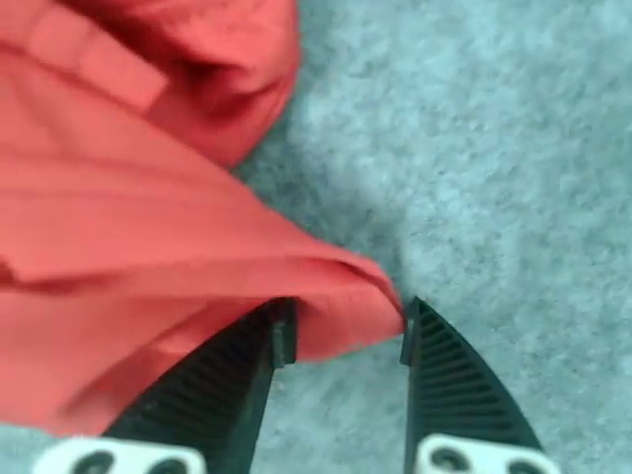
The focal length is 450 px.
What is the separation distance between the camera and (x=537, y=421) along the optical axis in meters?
0.162

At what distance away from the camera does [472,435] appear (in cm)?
7.9

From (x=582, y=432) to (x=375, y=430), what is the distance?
0.254ft

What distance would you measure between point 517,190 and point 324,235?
5.6 centimetres

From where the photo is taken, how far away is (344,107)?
0.117 meters

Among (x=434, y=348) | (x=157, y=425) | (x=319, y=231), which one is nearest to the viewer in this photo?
(x=157, y=425)

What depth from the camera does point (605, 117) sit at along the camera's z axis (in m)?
0.118

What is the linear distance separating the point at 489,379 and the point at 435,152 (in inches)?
2.33

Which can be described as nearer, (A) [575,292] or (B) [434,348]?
(B) [434,348]

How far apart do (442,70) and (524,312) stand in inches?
3.17

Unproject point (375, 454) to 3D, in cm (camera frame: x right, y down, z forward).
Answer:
(2.3, 8.2, 16.6)

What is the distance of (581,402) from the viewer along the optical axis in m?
0.159

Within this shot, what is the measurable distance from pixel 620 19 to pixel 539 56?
2.1 centimetres

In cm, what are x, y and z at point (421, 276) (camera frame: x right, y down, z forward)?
(3.3, 1.3, 13.6)

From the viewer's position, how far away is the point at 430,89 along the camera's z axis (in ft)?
0.376

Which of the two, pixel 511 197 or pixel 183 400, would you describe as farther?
pixel 511 197

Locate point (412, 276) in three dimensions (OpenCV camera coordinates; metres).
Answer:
(0.030, 0.013, 0.136)

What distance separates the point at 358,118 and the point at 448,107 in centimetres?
2.3

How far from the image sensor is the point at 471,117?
11.7 centimetres

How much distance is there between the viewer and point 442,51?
0.111 meters

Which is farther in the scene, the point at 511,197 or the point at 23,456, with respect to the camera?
the point at 23,456

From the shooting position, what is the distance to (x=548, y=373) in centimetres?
15.3

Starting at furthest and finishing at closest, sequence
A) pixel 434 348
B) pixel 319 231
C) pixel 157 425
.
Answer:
pixel 319 231 → pixel 434 348 → pixel 157 425
